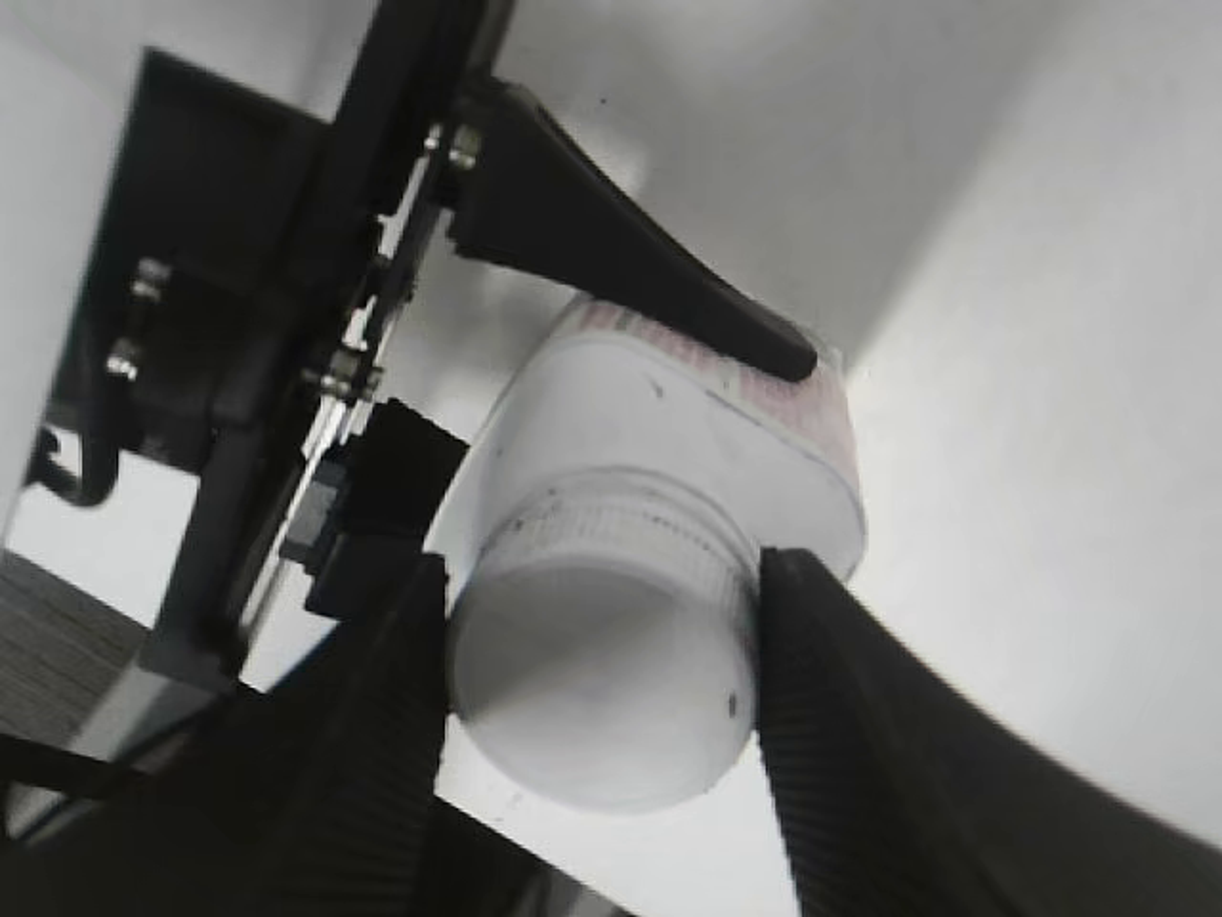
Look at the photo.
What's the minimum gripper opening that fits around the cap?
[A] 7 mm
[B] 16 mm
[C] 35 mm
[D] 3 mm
C
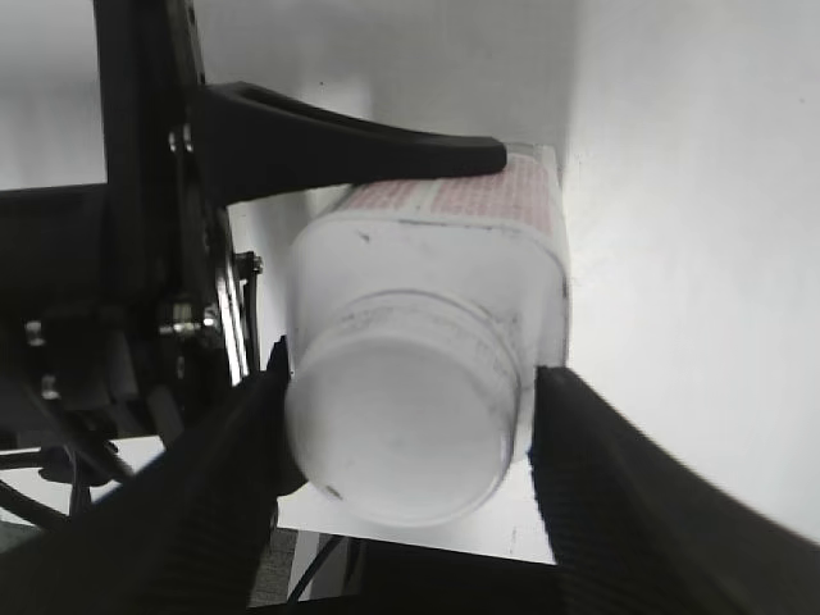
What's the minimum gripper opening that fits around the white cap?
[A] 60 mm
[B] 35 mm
B
